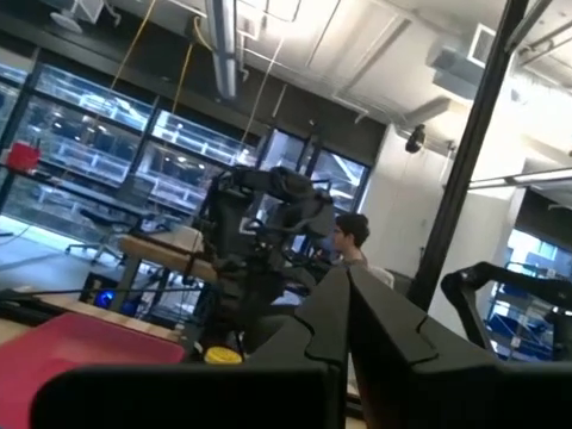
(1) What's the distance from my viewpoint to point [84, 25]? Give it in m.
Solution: 4.35 m
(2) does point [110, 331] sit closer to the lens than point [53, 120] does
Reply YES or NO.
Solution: YES
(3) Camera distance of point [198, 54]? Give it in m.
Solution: 4.50 m
